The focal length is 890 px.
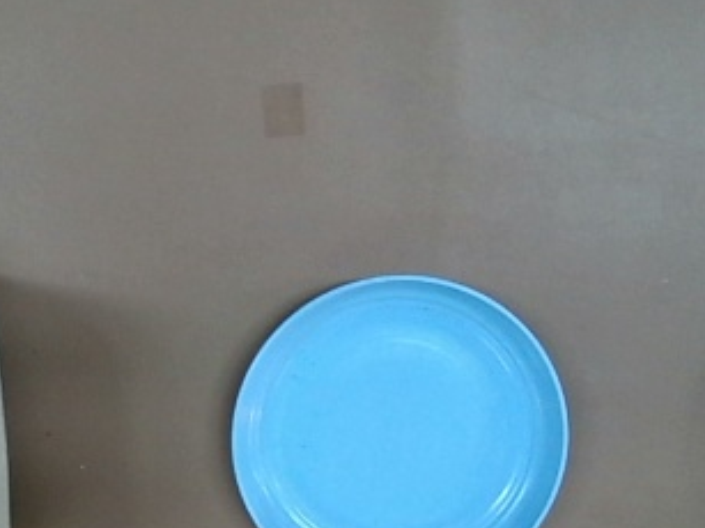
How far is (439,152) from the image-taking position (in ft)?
1.797

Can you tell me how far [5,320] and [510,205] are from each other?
312mm

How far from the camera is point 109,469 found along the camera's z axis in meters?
0.535

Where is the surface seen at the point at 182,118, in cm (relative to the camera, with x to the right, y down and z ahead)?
(-10.1, -8.5, 53.1)

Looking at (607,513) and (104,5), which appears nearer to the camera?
(104,5)

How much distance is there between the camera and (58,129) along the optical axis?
0.524 m

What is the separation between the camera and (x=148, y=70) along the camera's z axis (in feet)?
1.733

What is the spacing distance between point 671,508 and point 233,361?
288 millimetres

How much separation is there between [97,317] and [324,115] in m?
0.181

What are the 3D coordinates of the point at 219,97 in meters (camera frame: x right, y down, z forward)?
(-0.079, -0.097, 0.533)

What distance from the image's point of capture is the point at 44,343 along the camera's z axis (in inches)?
20.77

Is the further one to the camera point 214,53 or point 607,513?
point 607,513

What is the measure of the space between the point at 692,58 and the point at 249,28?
0.254 meters

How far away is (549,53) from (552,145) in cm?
5.1

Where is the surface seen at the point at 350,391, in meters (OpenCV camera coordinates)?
(-0.002, 0.078, 0.542)

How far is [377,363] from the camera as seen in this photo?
1.782ft

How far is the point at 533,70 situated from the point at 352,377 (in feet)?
0.674

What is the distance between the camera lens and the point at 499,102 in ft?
1.804

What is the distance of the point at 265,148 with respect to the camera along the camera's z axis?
537 millimetres

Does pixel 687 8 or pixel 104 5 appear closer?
pixel 104 5

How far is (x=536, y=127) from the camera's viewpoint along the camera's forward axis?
1.813 feet
